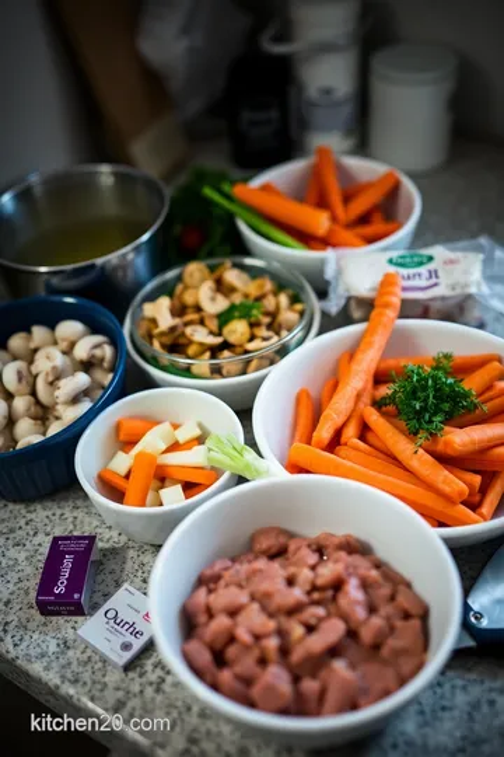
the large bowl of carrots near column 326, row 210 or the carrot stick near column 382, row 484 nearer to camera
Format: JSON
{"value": "carrot stick"}
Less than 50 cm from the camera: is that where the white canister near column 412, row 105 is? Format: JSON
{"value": false}
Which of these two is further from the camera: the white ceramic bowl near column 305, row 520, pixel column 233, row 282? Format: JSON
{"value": "pixel column 233, row 282"}
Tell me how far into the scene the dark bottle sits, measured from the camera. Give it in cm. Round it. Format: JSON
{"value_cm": 124}
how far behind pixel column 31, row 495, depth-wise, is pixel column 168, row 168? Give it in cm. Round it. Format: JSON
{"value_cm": 35}
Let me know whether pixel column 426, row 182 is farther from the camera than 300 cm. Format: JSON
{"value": false}
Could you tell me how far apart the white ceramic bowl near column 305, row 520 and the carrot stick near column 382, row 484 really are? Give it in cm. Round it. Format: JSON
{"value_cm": 7}
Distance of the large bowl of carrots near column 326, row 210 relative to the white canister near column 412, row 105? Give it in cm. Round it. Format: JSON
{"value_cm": 18}
